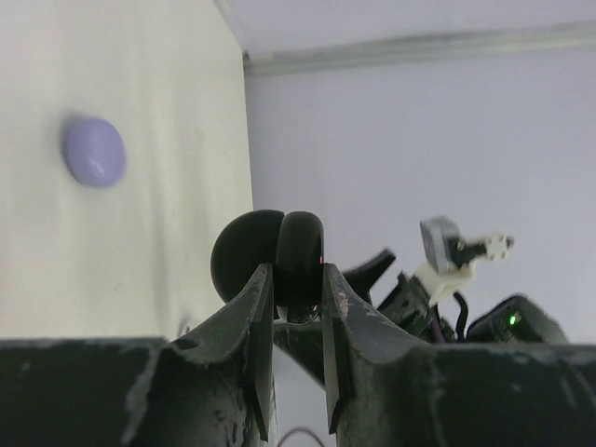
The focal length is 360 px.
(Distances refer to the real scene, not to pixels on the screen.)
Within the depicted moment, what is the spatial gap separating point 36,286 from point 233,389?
0.201m

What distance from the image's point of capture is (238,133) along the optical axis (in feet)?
2.274

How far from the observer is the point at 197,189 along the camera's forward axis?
1.528ft

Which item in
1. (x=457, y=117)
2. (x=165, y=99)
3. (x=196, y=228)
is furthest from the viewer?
(x=457, y=117)

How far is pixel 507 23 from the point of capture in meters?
0.711

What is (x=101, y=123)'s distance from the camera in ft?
0.805

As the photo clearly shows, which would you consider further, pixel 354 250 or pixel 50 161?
pixel 354 250

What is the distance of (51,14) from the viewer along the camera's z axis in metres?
0.230

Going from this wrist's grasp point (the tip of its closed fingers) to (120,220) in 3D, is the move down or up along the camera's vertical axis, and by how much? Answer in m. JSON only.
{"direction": "up", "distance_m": 0.021}

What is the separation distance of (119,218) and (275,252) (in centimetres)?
19.4

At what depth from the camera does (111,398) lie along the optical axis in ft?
0.103

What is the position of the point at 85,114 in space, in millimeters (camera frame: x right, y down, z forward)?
(-156, -77, 256)

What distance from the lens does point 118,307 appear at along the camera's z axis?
0.921 ft

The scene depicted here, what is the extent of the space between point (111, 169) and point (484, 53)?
2.618 feet

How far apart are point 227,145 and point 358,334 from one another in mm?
573

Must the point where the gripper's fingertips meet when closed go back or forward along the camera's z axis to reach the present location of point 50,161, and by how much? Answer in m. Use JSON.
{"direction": "forward", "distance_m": 0.073}

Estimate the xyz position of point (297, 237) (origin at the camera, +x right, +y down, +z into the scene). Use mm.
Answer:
(-2, 5, 140)

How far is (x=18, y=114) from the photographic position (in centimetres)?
20.1

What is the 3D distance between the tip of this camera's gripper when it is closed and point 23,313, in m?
0.161

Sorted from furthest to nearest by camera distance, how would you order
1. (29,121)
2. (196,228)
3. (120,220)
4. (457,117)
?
1. (457,117)
2. (196,228)
3. (120,220)
4. (29,121)

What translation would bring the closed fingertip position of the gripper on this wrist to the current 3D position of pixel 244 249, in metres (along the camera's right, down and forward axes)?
(-0.023, -0.008, 0.008)

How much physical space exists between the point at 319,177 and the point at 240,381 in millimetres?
771

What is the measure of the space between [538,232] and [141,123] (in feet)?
2.682

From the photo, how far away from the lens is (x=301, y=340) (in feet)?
0.926

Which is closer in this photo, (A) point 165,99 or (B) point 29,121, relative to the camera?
(B) point 29,121

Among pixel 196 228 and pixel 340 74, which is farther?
pixel 340 74

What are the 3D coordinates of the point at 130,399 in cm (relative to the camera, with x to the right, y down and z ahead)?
(-1.6, 1.6, 3.3)
